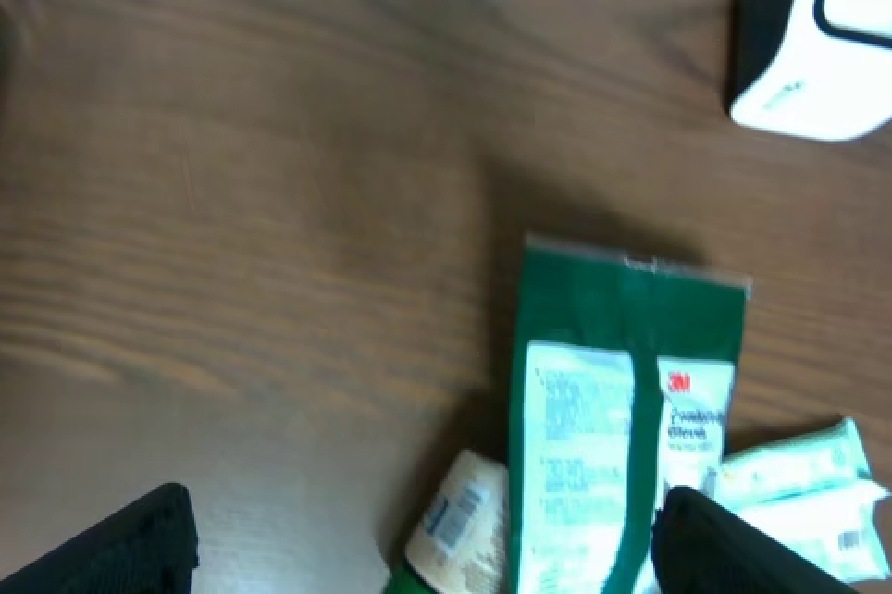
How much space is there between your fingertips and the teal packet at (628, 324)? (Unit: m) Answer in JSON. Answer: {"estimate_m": 0.196}
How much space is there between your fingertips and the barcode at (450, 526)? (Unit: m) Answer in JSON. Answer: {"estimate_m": 0.179}
